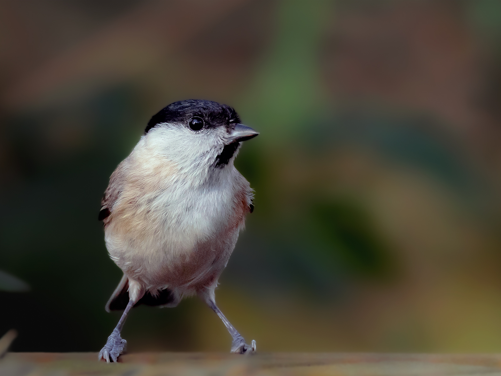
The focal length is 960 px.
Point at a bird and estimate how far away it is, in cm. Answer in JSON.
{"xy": [177, 213], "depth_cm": 25.9}
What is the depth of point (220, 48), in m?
0.331
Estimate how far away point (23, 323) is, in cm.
30.2
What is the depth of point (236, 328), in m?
0.299
